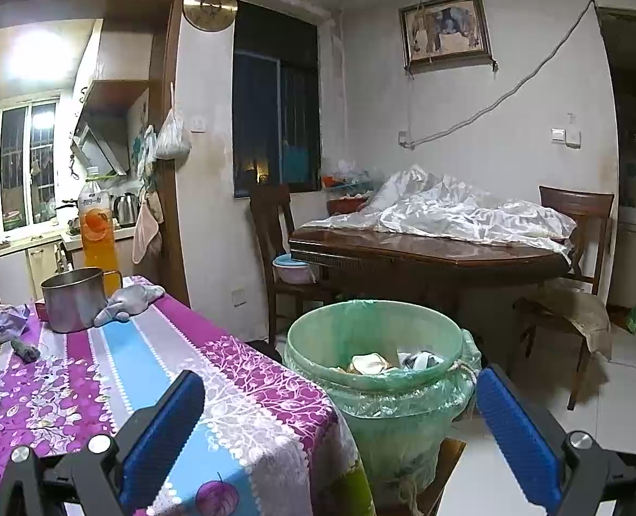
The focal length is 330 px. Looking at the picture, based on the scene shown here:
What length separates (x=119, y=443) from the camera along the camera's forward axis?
66mm

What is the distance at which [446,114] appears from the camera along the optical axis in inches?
72.86

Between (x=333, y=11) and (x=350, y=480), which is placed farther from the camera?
(x=333, y=11)

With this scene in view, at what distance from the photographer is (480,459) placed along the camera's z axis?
91.5cm

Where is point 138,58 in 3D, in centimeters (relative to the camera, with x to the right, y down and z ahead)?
(-108.2, -120.3, 148.8)

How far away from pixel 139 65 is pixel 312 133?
1.35m

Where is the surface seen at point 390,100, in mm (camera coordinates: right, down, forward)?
(490, -1128, 2116)

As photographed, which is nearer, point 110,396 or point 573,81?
point 110,396

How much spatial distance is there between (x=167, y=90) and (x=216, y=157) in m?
0.48

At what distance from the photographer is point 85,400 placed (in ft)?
0.92

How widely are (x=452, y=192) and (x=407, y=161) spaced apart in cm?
53.6

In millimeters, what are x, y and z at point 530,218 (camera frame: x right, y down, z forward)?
(813, -169, 1082)

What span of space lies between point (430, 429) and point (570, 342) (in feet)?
6.28

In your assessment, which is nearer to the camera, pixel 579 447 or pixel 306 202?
pixel 579 447

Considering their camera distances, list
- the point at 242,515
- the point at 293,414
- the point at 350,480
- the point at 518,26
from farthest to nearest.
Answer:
the point at 518,26, the point at 350,480, the point at 293,414, the point at 242,515

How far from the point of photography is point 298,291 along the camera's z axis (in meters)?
1.72

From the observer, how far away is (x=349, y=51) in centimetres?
225.8

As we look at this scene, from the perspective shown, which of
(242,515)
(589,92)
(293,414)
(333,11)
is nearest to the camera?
(242,515)

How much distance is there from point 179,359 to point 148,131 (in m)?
1.56

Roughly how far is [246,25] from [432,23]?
122.3cm

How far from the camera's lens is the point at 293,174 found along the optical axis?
7.442 feet

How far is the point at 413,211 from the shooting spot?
51.68 inches

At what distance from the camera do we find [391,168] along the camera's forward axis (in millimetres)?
2201
